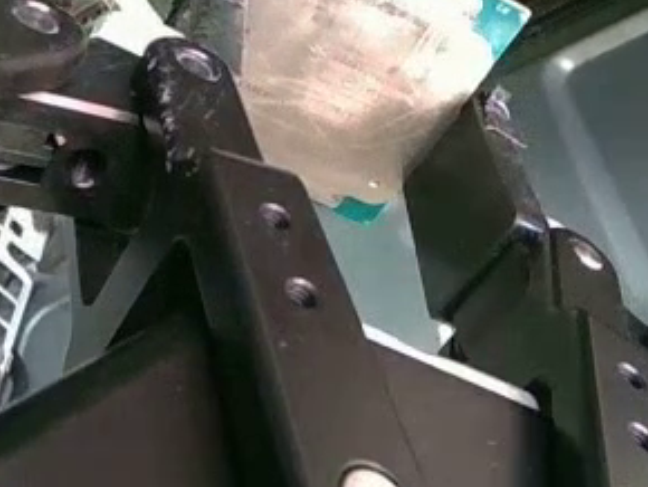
Distance of the cpu located at (367, 54) from the lens? Answer in a sentence.
Relative to the camera, the cpu located at (367, 54) sits at a depth of 5.6 inches.
Depth reading at the point at (56, 470)? Answer in a sentence.
The estimated depth of the point at (56, 470) from the camera is 2.5 inches.
How much distance separates the camera from the point at (162, 336)? Answer in a sentence.
The camera is separated from the point at (162, 336) by 3.1 inches.
So which is further, the point at (349, 193) or the point at (372, 481)? Answer in a sentence.
Of the point at (349, 193) and the point at (372, 481), the more distant from the viewpoint is the point at (349, 193).
Depth order question: does the point at (334, 347) come after the point at (519, 215) going away from the camera? (yes/no)
no
What's the distance from my viewpoint to the point at (195, 45)? Answer in a sentence.
The estimated depth of the point at (195, 45) from the camera is 4.6 inches.
How distant is the point at (334, 347) from the cpu located at (367, 54)? Answer in a sentence.
The estimated distance from the point at (334, 347) to the cpu located at (367, 54) is 3.0 inches.
